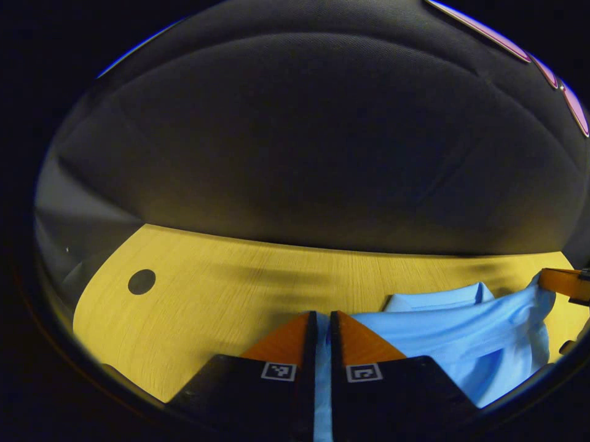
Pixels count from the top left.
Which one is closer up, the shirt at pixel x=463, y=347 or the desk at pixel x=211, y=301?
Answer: Looks like the shirt.
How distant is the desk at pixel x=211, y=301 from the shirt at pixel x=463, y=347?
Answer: Around 27.8 centimetres.
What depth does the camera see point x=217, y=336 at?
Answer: That's 16.3 centimetres.
